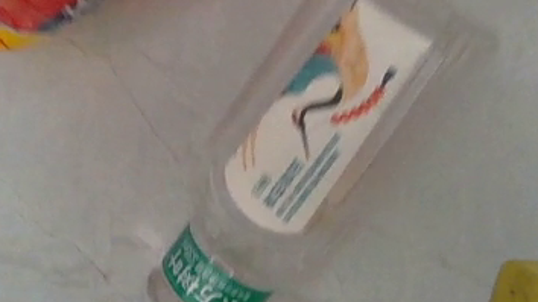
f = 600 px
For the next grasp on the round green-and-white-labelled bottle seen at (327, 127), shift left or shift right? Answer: right
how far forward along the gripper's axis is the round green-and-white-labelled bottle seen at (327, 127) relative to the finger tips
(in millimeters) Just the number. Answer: 88
